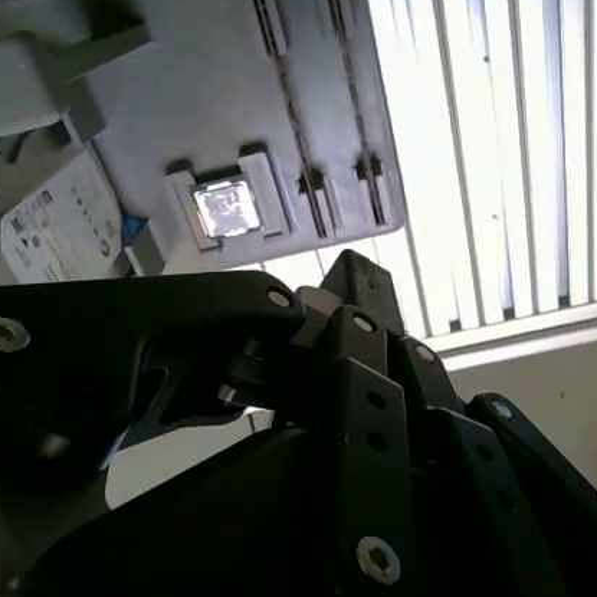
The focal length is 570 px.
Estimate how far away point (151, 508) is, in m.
0.064
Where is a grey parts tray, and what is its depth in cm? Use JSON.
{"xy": [259, 61], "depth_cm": 31.2}
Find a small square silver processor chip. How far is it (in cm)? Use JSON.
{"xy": [228, 212], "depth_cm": 34.7}
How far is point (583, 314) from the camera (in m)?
0.418
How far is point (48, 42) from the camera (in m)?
0.306
